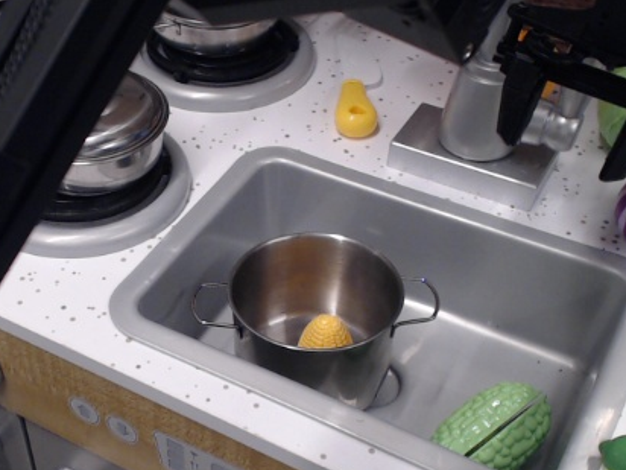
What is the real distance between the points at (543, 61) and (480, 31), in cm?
27.7
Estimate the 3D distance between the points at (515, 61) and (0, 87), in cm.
34.5
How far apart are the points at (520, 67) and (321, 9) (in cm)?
31.0
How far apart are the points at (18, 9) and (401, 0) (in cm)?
7.5
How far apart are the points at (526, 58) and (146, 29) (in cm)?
31.9
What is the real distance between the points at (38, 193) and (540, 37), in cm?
35.1
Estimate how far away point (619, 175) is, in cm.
47.1
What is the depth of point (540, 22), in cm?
44.7
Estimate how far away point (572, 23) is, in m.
0.450
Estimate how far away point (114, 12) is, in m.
0.180
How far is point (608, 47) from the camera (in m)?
0.435
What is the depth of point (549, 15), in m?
0.452
